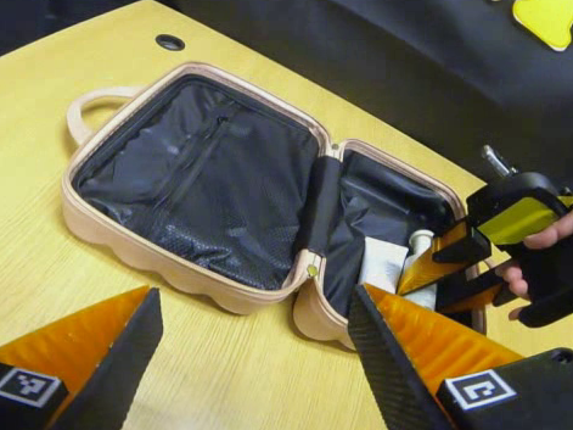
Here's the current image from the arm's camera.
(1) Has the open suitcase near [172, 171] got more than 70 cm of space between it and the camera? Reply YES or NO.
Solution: NO
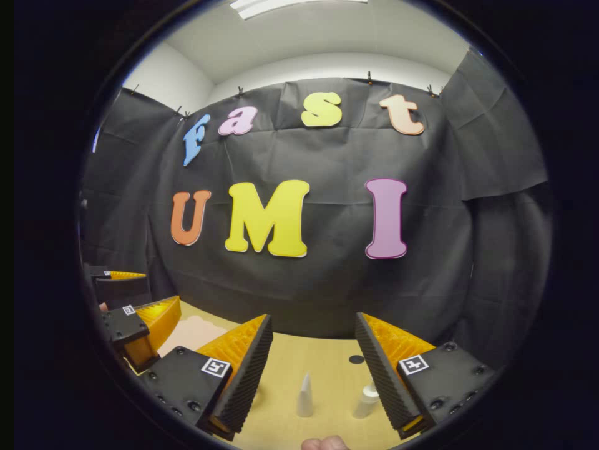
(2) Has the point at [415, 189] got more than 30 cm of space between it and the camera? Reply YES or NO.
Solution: YES
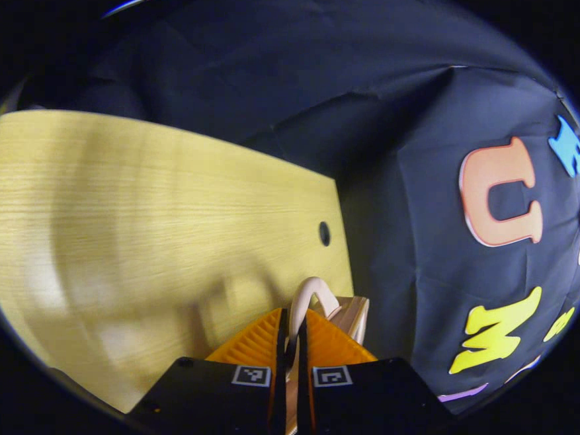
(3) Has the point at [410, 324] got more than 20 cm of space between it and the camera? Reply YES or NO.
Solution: YES
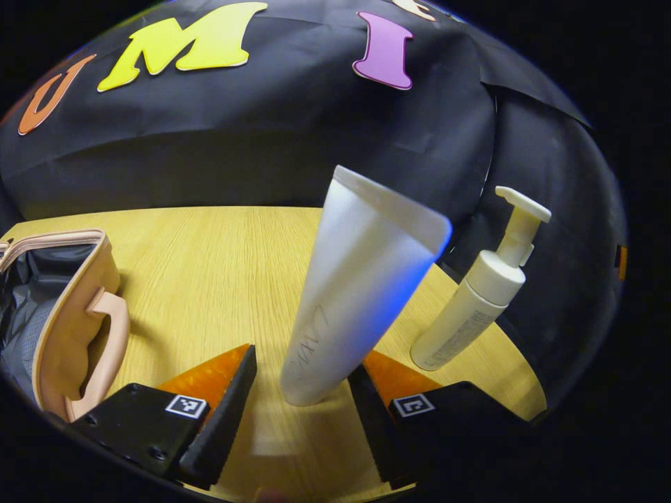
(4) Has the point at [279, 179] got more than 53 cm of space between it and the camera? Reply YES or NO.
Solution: NO
